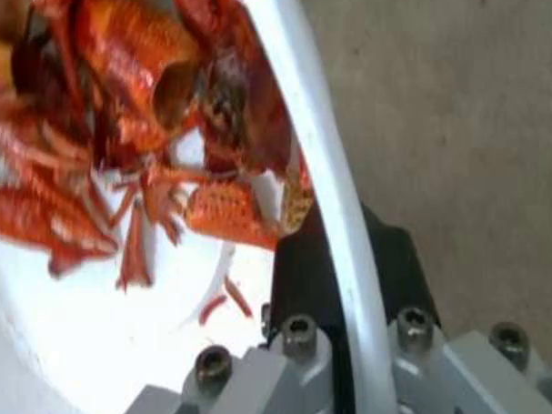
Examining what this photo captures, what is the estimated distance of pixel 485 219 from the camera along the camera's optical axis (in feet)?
2.374

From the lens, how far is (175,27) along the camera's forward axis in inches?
5.89

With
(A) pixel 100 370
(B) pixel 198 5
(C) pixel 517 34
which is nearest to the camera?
(B) pixel 198 5

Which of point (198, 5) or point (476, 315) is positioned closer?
point (198, 5)

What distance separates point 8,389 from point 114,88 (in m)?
0.129

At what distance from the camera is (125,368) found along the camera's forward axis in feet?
0.682

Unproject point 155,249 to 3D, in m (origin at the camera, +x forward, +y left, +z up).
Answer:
(0.187, 0.050, -0.013)

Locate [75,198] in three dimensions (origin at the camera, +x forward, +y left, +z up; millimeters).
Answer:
(181, 80, 3)

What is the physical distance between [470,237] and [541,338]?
17.9 cm

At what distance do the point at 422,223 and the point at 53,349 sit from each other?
657 millimetres

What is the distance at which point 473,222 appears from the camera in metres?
0.732

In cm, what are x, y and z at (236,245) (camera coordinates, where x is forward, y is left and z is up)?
(17.7, 1.5, -1.1)

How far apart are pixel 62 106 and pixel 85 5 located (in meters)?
0.033

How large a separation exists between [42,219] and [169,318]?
0.059 metres

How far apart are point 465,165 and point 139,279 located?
25.39 inches

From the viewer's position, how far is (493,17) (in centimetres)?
65.4

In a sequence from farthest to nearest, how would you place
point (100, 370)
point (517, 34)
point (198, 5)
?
point (517, 34) → point (100, 370) → point (198, 5)

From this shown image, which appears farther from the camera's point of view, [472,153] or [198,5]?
[472,153]

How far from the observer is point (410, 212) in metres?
0.765

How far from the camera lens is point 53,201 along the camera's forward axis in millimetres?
179

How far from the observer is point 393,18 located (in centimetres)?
70.7

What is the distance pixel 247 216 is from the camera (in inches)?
6.48

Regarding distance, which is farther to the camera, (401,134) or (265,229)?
(401,134)
